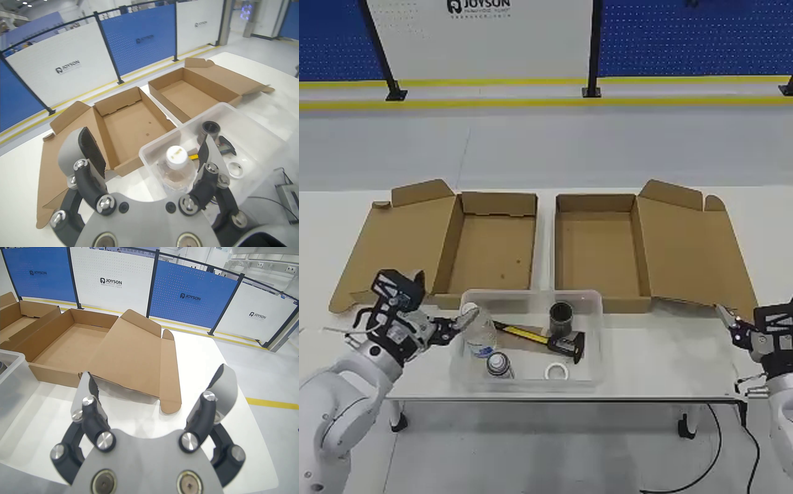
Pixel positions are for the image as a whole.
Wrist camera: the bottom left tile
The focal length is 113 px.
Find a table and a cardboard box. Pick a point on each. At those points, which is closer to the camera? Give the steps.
Table: pixel (46, 410), depth: about 24.3 cm
Cardboard box: pixel (140, 358), depth: about 36.3 cm
Depths: 24.3 < 36.3
Closer: table
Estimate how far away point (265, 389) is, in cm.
148.4
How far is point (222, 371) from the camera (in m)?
0.090
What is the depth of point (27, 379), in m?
0.227
